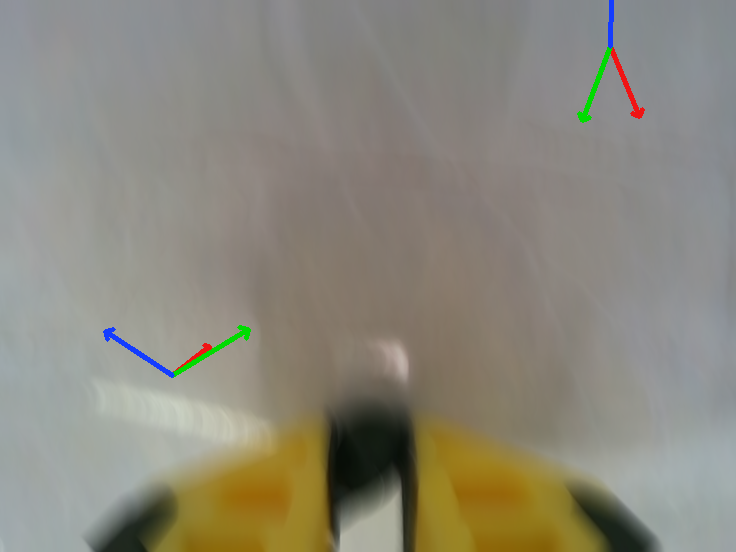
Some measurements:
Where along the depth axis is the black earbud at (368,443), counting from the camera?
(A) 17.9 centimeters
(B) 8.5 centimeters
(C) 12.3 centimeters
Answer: B
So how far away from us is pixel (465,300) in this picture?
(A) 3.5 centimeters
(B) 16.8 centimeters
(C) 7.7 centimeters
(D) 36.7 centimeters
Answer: C
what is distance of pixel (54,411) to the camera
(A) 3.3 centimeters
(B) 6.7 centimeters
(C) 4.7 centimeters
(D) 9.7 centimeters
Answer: D
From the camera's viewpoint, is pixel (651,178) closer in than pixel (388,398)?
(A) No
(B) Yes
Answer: B
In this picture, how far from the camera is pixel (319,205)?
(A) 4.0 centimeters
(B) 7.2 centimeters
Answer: B
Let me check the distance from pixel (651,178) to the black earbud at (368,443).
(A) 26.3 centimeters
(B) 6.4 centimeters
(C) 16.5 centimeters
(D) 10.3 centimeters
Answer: B
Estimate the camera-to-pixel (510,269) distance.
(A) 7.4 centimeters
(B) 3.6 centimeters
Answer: A
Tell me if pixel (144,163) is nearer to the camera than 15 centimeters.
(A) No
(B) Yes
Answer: B
